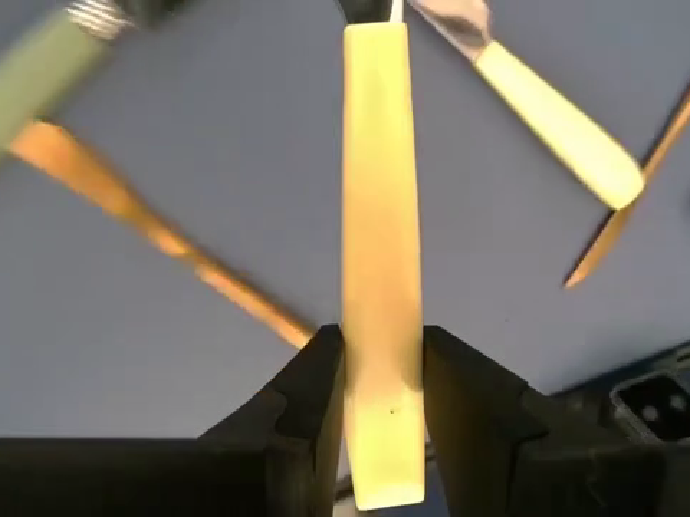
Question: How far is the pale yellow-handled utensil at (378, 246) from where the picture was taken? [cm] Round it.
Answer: 10

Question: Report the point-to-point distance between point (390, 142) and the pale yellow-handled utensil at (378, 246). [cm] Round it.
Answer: 2

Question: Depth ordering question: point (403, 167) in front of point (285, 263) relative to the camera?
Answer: yes

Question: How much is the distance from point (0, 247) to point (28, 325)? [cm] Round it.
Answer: 3

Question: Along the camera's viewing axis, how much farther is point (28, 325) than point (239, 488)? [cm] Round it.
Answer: 14

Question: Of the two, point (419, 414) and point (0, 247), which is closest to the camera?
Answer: point (419, 414)

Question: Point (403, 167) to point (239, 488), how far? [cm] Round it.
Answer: 8

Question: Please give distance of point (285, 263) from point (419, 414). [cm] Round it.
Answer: 11

